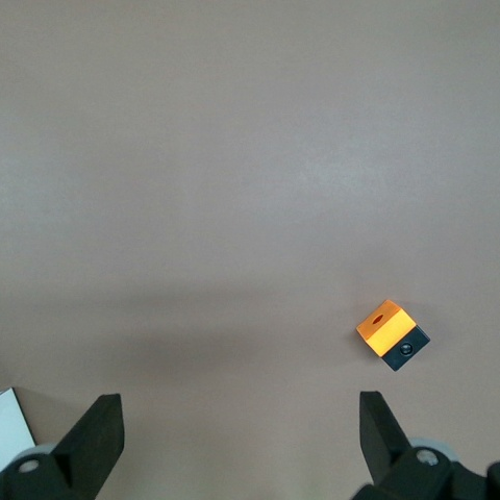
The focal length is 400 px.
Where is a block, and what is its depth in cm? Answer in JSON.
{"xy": [389, 330], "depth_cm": 58.4}
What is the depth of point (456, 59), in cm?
62.2
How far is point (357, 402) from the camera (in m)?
0.672
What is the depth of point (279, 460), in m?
0.684
